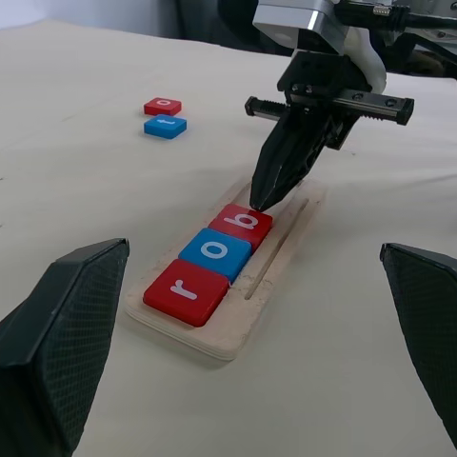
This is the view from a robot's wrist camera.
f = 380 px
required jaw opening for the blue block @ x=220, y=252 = 3.1 cm
